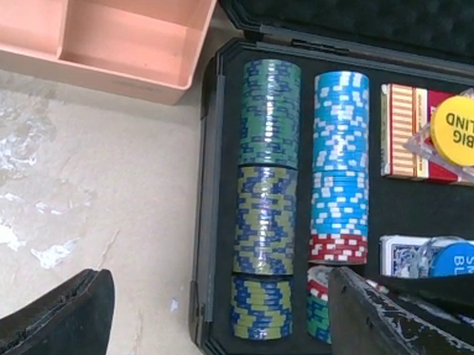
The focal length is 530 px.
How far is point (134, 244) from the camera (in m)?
0.36
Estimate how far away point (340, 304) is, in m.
0.13
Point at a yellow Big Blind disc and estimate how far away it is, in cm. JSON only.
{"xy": [463, 126], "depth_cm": 36.9}
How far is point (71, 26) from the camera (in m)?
0.36
